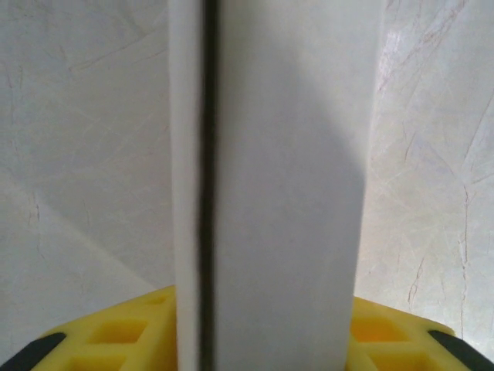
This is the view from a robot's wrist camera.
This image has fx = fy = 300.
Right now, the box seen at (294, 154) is 6 centimetres from the gripper tips.
